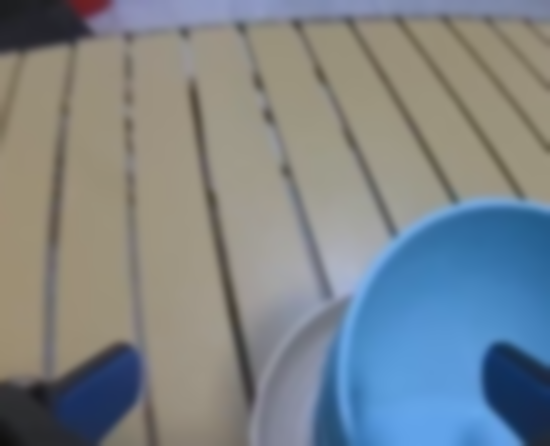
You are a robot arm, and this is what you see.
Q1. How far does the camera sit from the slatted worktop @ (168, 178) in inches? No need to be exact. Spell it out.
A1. Sixteen inches.

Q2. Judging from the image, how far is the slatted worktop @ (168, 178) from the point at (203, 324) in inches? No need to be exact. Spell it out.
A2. Five inches.

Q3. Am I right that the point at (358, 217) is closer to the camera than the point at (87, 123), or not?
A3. Yes.

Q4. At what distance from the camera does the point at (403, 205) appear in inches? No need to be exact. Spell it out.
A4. Sixteen inches.

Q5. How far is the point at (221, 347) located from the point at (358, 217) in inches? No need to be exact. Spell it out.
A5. Five inches.

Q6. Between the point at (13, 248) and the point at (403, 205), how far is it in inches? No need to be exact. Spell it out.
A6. Eleven inches.

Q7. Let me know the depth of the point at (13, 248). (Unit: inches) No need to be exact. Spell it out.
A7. Fourteen inches.

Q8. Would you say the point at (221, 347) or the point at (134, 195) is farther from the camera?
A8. The point at (134, 195).

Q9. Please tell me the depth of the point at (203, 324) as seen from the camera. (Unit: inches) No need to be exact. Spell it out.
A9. Thirteen inches.

